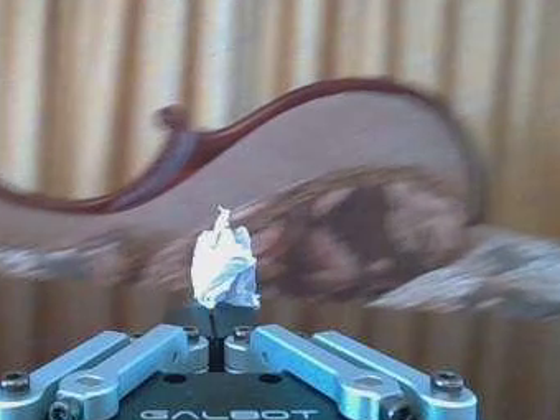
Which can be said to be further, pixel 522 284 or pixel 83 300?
pixel 522 284

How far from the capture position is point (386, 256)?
142.5cm

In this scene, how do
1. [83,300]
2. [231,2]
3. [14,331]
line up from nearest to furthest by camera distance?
[14,331] < [83,300] < [231,2]

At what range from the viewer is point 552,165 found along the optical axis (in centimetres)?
232.7

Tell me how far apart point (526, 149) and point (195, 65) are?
3.781 ft

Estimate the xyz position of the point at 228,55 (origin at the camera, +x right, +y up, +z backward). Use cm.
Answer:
(-17.2, 51.4, -211.5)

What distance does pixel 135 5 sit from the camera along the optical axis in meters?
2.117

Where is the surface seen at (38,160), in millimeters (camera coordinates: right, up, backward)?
(-828, 168, -2124)

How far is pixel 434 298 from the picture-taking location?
1.169 meters

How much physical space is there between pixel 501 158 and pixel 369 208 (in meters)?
1.035

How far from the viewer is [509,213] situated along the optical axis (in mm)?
2337

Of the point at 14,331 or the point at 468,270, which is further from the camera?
the point at 468,270

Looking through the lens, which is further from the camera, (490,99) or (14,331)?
(490,99)

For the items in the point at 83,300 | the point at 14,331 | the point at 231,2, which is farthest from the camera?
the point at 231,2

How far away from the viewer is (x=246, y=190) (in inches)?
63.77

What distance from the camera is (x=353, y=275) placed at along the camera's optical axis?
4.661 ft

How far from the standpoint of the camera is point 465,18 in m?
2.235

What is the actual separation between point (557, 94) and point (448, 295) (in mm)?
1433

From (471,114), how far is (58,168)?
4.651 ft

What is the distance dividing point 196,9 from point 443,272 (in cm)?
129.2

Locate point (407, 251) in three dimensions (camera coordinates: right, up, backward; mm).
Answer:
(263, -85, -1426)

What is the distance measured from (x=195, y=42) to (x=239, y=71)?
0.181 meters

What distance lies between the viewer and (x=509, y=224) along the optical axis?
231.6 centimetres
